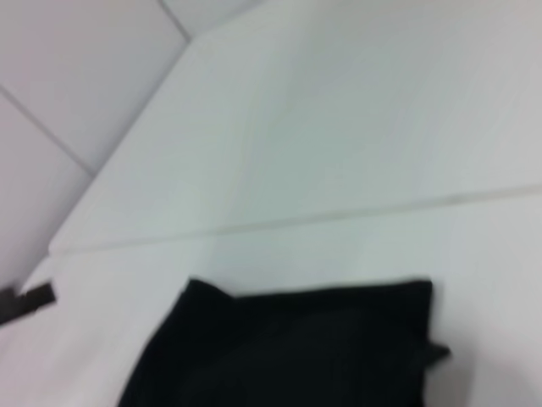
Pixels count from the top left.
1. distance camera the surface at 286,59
31.0 inches.
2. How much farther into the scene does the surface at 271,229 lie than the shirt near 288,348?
5.1 inches.
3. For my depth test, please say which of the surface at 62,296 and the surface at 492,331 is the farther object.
The surface at 62,296.
